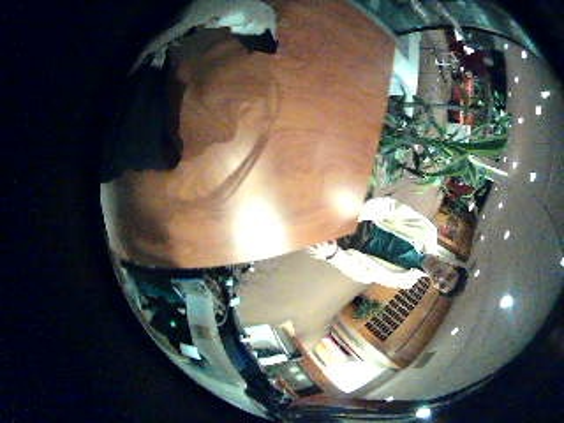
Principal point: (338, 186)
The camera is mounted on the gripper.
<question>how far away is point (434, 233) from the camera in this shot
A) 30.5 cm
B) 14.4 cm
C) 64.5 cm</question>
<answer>C</answer>
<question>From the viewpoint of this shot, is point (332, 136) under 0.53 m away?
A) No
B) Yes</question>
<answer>B</answer>
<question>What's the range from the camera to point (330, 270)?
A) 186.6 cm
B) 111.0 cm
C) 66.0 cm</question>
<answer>A</answer>
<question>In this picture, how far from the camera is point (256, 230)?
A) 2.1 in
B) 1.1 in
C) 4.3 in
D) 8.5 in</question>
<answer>D</answer>
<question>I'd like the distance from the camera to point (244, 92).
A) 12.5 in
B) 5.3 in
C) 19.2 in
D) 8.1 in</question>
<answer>B</answer>
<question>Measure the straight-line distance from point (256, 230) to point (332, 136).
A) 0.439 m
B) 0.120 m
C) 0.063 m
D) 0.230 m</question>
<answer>D</answer>
